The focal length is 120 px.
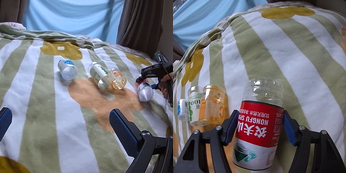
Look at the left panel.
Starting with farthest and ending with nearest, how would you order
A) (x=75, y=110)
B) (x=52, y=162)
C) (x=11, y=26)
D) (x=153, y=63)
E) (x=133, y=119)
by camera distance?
(x=153, y=63) → (x=11, y=26) → (x=133, y=119) → (x=75, y=110) → (x=52, y=162)

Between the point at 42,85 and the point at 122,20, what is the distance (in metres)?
1.175

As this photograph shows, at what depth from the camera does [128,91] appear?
45.7cm

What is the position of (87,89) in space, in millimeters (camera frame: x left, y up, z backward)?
(-3, -11, -402)

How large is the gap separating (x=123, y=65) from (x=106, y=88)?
27.7 cm

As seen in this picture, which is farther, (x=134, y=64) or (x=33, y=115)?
(x=134, y=64)

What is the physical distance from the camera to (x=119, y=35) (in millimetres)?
1193

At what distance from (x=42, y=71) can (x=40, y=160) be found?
0.326 meters

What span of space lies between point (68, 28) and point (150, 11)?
1034mm

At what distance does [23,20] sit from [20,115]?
1101mm

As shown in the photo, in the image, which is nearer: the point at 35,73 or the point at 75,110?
the point at 75,110

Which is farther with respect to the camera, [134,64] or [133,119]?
[134,64]

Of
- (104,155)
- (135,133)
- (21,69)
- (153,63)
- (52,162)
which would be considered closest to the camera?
(135,133)

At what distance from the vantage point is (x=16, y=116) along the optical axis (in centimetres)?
22.3

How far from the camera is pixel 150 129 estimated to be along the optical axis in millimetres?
302

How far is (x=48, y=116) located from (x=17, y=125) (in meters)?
0.076

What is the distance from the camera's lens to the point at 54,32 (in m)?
0.732

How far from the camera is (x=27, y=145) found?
0.571 ft

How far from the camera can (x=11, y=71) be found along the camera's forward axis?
350mm

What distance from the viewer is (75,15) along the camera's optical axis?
3.425ft

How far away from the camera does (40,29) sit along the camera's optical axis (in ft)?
3.329

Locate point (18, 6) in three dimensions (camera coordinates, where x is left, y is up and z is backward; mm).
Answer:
(536, 686, -681)

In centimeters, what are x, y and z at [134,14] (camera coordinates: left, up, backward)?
(-57.0, 74.2, -99.9)
